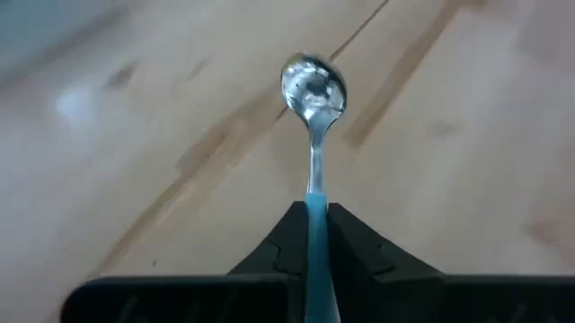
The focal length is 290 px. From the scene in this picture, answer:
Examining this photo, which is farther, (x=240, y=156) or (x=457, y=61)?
(x=457, y=61)

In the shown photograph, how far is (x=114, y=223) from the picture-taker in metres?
0.12

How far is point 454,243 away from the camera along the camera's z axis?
134 millimetres

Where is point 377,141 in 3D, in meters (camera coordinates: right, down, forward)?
(0.046, -0.012, 0.154)

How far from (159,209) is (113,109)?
0.06m

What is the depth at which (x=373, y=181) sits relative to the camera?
0.471 feet

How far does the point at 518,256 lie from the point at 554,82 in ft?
0.41

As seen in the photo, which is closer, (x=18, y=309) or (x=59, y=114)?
(x=18, y=309)

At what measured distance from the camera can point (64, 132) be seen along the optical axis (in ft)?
0.46

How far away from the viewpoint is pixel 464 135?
0.16 m

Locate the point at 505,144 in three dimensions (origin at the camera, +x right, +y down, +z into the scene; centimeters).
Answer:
(12.0, -1.1, 16.0)

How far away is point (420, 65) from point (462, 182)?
0.259ft

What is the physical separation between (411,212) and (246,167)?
0.267ft

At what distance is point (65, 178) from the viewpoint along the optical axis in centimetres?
13.0

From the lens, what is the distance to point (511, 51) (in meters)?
0.19

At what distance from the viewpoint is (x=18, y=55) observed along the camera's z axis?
0.514ft

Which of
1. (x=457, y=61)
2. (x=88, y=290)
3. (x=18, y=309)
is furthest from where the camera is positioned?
(x=457, y=61)
